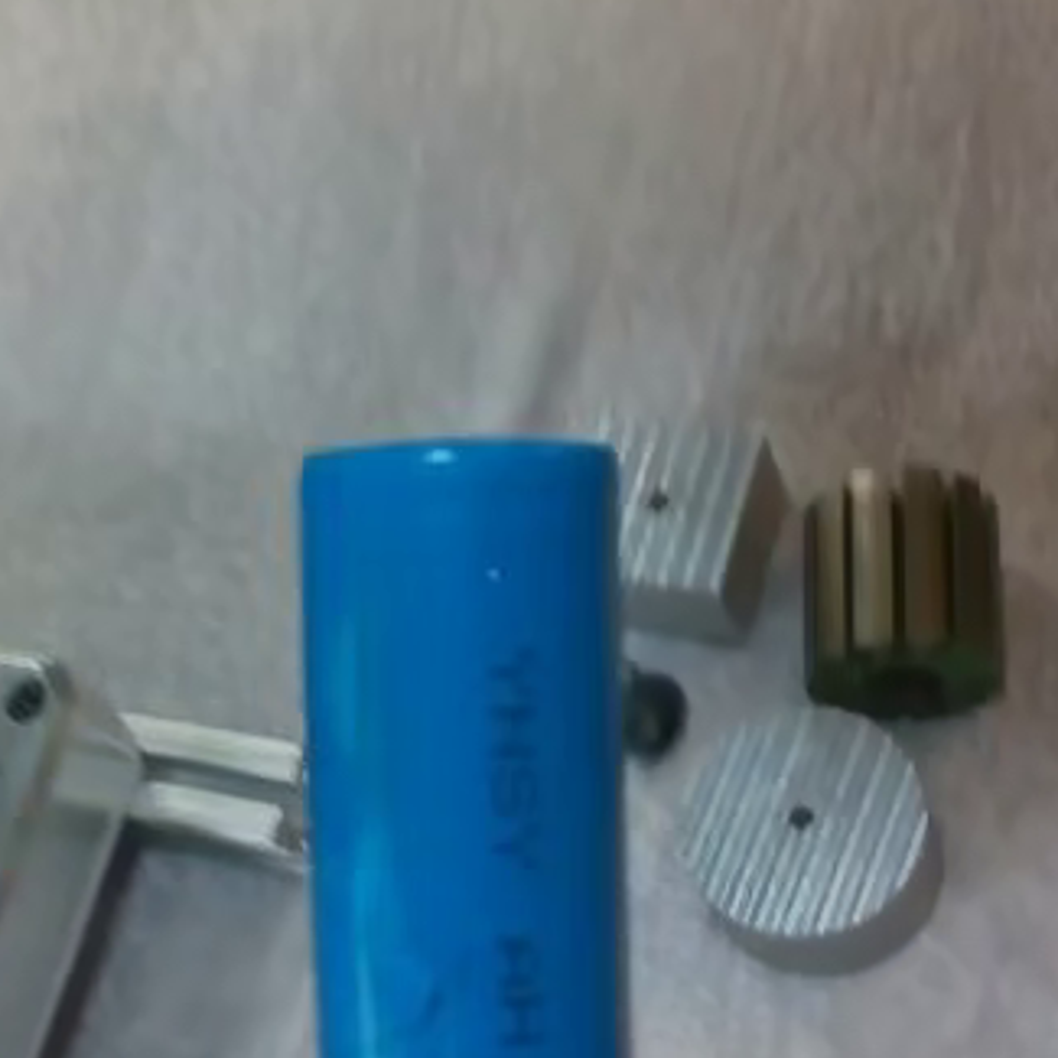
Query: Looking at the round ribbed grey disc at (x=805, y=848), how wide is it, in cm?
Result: 4.6
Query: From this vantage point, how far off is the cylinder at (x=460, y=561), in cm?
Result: 8.2
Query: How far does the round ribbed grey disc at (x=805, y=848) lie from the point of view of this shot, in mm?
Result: 385
